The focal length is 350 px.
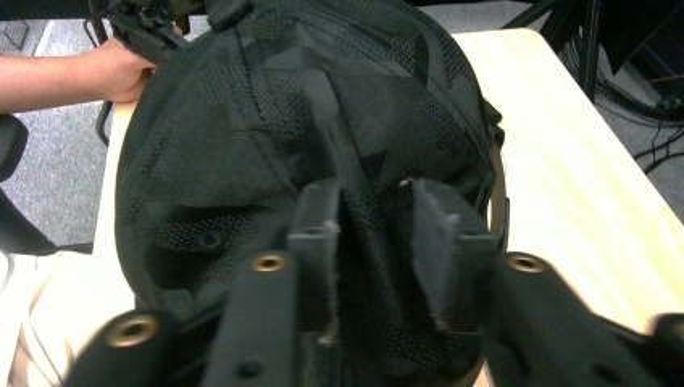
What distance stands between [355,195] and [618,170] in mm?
446

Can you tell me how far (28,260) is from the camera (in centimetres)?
37.9

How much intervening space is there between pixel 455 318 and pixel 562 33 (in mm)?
1618

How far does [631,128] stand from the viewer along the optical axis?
4.241 feet

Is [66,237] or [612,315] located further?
[66,237]

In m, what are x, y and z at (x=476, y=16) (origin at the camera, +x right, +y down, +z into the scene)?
(0.570, -0.743, 1.469)

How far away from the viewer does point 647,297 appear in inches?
13.33

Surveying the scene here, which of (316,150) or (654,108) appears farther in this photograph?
(654,108)

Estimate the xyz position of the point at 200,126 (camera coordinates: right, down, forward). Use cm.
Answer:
(-4.8, -2.3, 11.9)

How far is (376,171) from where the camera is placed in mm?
119

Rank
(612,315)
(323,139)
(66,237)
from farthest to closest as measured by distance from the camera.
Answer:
(66,237), (612,315), (323,139)

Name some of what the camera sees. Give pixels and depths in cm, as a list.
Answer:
- cap (307,105): 11.5 cm

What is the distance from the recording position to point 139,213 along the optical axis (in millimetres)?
120

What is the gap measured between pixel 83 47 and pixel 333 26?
1.62 m

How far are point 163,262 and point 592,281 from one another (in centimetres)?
38.6

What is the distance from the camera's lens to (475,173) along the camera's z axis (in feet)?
0.44

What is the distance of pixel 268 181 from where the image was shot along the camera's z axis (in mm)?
117

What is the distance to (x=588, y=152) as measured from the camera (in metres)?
0.42
